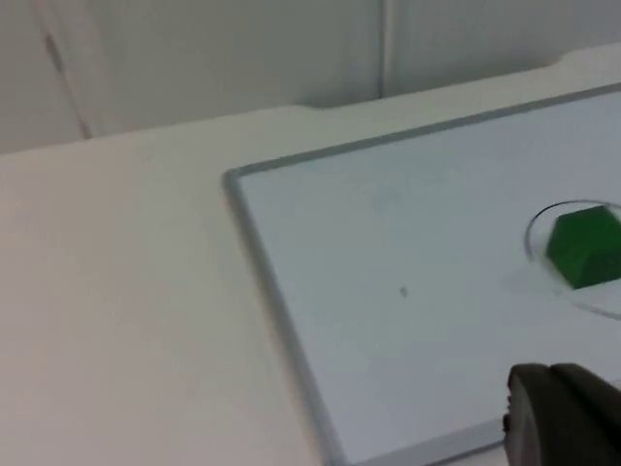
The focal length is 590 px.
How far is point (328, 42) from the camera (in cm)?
76.1
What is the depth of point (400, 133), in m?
0.717
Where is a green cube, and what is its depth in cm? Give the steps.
Location: (583, 251)
Opposite edges: (577, 212), (594, 284)
Apparent size = √((594 - 577)² + (284 - 212)²) = 74 px
Real size ≈ 6.6 cm
Distance from the camera = focal length × real size / apparent size = 590 × 6.6 / 74 = 52.6 cm
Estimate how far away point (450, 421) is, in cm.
44.4
